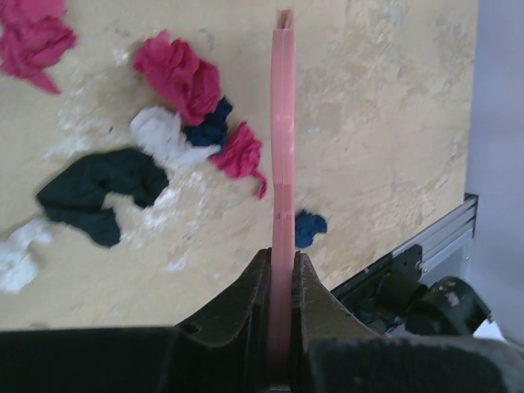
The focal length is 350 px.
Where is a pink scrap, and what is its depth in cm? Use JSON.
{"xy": [182, 77], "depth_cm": 26.4}
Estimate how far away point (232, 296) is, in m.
0.094
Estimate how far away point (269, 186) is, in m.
0.383
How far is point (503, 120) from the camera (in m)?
0.621
